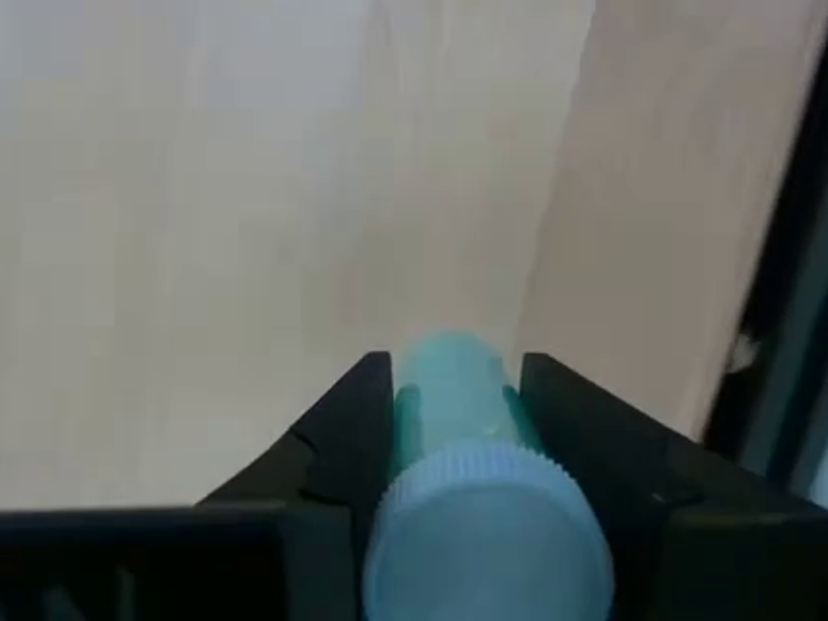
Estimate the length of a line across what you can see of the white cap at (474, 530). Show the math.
Actual size ≈ 2.2 cm
Endpoints: (375, 530), (600, 530)
Size in pixels = 600 − 375 = 225 px
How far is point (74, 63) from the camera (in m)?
0.14
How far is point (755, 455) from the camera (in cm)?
14.2
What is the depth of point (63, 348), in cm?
15.2
